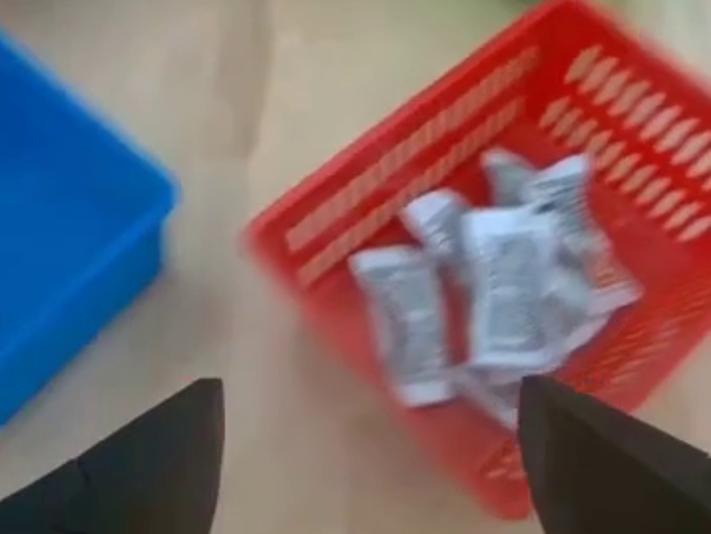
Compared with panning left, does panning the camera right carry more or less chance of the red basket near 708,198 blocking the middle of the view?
more
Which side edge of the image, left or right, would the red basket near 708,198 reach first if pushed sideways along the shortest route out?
right
